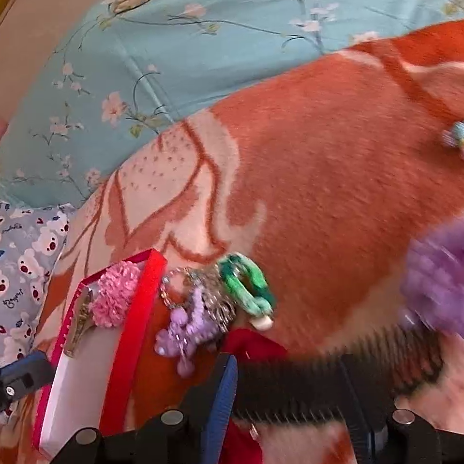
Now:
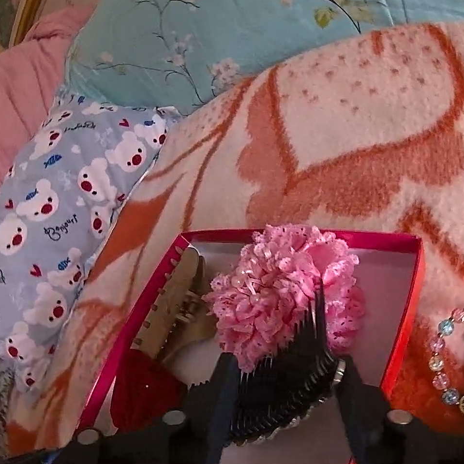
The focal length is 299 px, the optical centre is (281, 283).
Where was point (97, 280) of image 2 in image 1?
[42, 330]
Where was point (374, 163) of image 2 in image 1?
[156, 219]
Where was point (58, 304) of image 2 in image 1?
[20, 351]
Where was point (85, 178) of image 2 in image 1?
[22, 264]
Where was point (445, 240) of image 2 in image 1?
[178, 245]
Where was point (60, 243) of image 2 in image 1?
[14, 309]
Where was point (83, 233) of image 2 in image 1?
[28, 301]
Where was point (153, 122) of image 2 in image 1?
[58, 217]
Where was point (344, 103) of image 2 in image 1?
[149, 186]
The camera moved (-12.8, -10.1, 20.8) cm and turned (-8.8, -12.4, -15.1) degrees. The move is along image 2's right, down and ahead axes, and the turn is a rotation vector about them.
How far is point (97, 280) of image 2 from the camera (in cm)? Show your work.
Match in image 1: (42, 330)
Lens distortion: too large to triangulate
Depth by eye: about 38.7 cm
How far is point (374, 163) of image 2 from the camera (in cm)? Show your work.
Match in image 1: (156, 219)
Lens distortion: too large to triangulate
Depth by eye: about 21.1 cm
